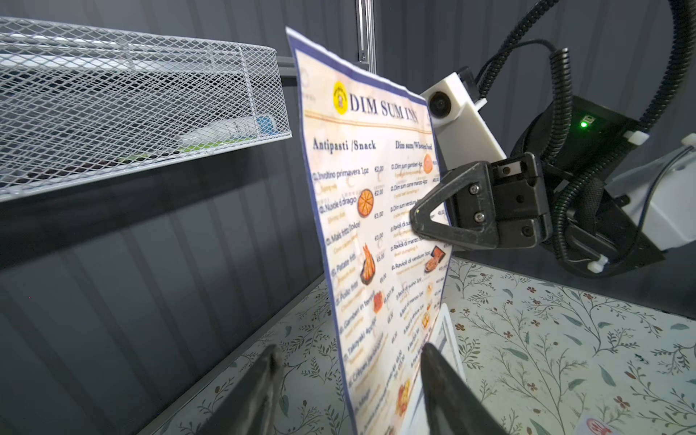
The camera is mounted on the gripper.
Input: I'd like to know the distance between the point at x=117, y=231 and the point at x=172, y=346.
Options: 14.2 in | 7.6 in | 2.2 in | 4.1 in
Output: 7.6 in
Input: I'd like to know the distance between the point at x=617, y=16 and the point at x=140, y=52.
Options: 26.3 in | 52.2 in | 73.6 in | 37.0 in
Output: 26.3 in
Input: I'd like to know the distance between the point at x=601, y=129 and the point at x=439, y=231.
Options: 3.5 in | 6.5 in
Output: 6.5 in
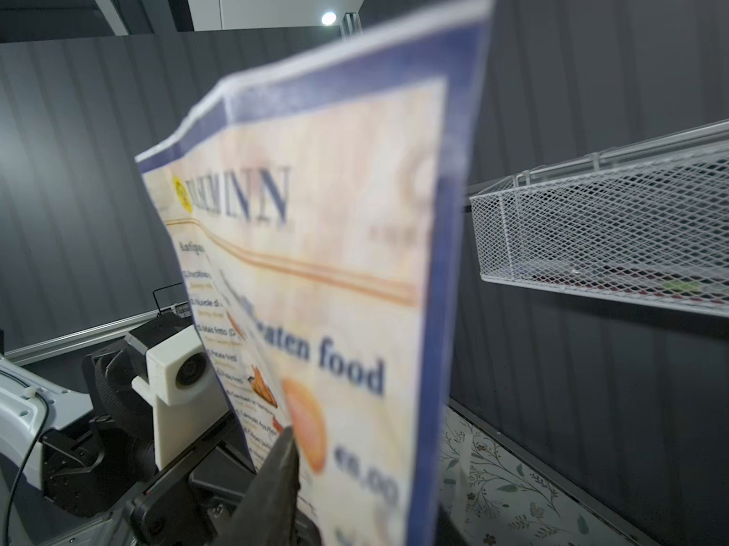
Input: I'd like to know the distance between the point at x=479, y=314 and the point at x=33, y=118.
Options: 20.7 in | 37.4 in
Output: 37.4 in
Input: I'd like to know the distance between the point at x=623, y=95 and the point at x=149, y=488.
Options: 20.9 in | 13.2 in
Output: 20.9 in
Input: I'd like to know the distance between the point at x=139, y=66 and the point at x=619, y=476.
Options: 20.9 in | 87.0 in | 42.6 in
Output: 42.6 in
